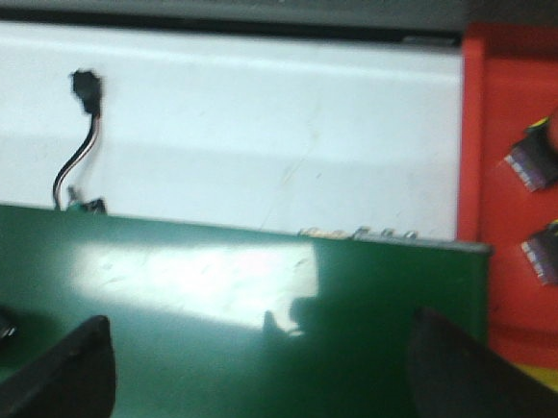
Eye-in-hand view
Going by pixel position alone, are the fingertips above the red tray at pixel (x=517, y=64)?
no
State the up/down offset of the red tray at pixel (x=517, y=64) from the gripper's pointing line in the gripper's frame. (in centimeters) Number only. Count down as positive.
-5.4
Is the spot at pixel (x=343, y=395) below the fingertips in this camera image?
yes
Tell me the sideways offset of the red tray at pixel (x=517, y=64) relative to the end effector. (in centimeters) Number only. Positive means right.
19.0
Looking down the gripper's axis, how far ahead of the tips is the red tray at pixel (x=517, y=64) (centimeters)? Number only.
28.2
